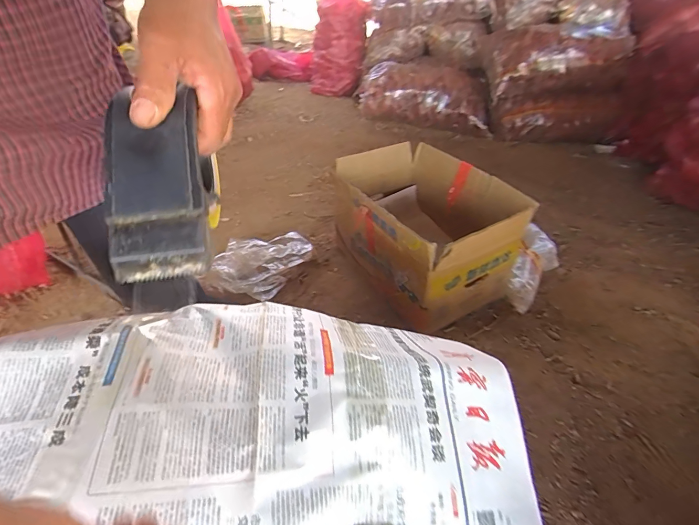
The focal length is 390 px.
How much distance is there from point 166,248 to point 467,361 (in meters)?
0.344

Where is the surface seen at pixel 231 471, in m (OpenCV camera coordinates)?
(-0.098, 0.172, 0.319)

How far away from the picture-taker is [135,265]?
0.245 meters

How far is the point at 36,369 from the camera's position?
0.366 m

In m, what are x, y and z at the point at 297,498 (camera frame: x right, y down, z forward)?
(-0.042, 0.194, 0.317)

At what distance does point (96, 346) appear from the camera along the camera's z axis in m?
0.385

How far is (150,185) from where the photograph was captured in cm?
25.3

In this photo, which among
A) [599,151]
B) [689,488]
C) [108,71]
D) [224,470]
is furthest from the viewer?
[599,151]

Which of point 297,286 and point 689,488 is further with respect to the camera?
point 297,286

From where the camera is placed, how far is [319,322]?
47.1cm

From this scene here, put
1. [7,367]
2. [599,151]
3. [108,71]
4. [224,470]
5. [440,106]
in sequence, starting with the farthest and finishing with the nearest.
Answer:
[599,151]
[440,106]
[108,71]
[7,367]
[224,470]

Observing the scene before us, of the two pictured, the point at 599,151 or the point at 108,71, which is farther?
the point at 599,151

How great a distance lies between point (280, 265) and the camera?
1.034 m

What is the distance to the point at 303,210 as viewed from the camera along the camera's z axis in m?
1.327

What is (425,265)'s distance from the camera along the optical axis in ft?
2.565

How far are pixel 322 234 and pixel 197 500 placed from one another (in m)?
0.968

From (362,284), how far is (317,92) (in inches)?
69.59

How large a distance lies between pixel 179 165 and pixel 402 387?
288mm

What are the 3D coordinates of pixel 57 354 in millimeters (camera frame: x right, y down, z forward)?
(-283, 89, 375)

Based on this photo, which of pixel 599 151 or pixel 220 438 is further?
pixel 599 151

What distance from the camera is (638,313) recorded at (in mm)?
1059

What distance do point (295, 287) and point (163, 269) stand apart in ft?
2.519

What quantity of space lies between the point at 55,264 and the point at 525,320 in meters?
1.218
